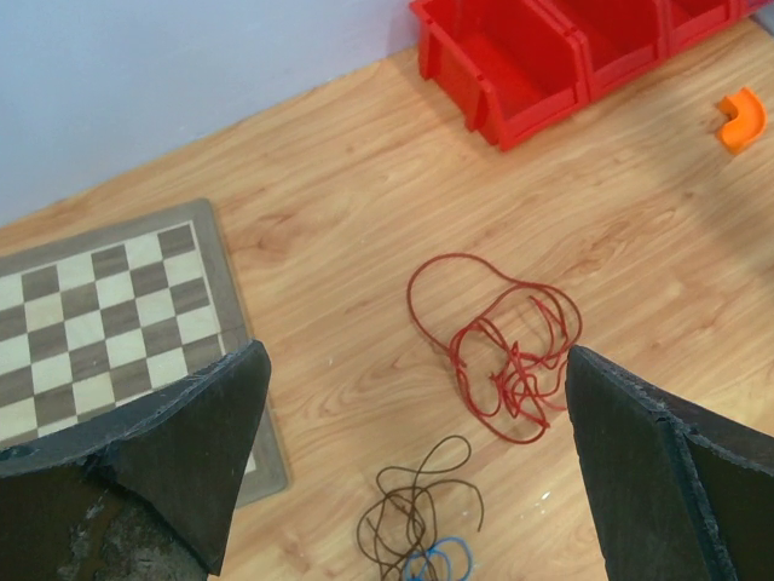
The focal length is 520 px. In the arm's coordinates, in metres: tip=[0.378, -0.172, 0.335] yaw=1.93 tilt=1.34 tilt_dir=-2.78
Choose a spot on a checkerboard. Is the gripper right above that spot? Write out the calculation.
Checkerboard: pixel (48, 341)
Spot straight below the gripper: (414, 482)
Offset right in the image ≈ -0.316 m
Offset up in the image ≈ 0.108 m
Image right, in the arm's axes = (cos(yaw), sin(yaw)) = (cos(1.93), sin(1.93)) = (-0.352, 0.936)
Image up, in the arm's axes = (-sin(yaw), cos(yaw)) = (-0.936, -0.352)
Move = offset right × image right + offset up × image up = -0.316 × (-0.352, 0.936) + 0.108 × (-0.936, -0.352) = (0.010, -0.334) m
New position = tip + move = (0.378, -0.172) + (0.010, -0.334) = (0.388, -0.506) m
Length of the move = √(0.010² + (-0.334)²) = 0.334 m
Lined up (within 0.02 m)? 0.334 ≥ 0.02, so no
